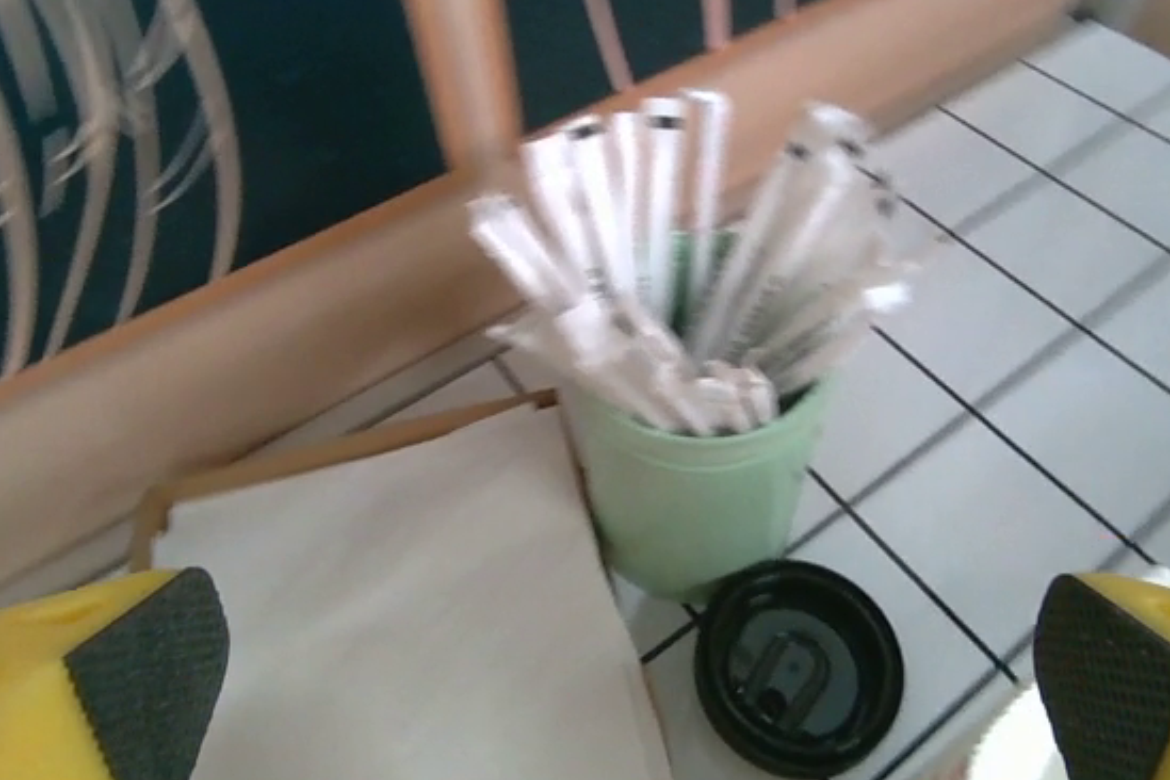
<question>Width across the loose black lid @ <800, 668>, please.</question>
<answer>9.2 cm, roughly.</answer>
